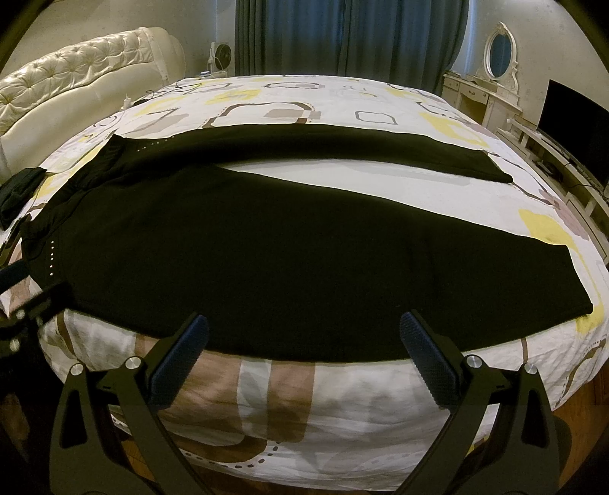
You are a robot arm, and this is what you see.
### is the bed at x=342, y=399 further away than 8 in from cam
No.

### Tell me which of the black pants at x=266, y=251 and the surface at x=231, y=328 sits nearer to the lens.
Should be the surface at x=231, y=328.

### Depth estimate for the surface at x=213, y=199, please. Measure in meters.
It's 0.242 m away.

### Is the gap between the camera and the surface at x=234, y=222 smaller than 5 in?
No.

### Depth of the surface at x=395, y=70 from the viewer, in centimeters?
That's 222.8 cm.

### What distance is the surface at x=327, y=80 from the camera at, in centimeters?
Maybe 109.6 cm.

